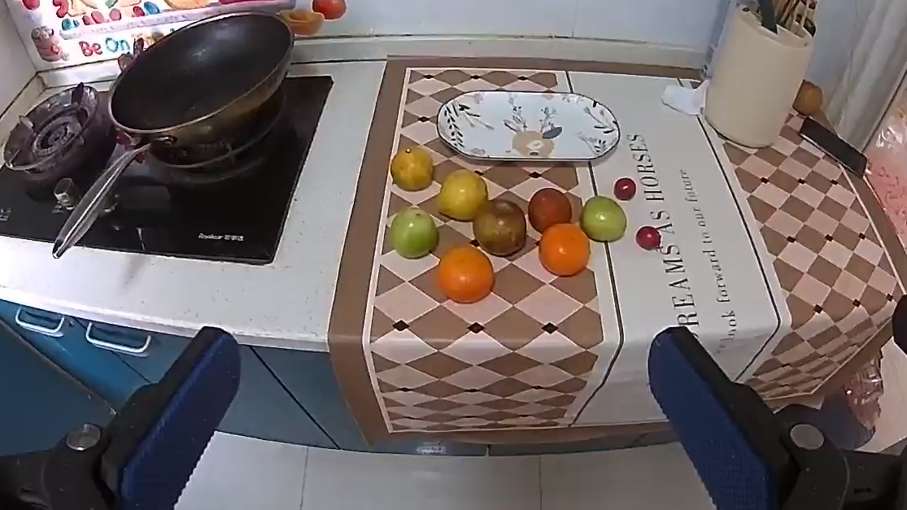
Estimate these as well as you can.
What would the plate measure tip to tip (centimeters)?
28 centimeters
